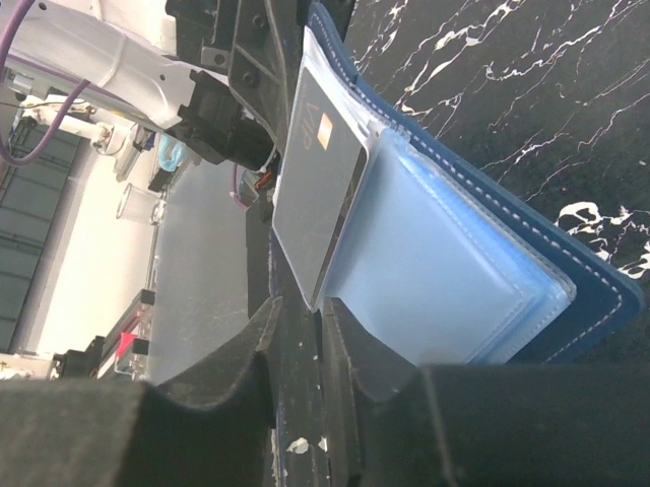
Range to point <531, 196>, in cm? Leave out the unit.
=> 27
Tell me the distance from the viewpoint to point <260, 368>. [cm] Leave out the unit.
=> 10
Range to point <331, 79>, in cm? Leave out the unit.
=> 15
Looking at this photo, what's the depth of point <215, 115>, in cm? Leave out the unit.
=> 51
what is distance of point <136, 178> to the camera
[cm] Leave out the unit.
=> 135
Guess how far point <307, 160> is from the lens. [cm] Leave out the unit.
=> 18
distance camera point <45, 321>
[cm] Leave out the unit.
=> 207
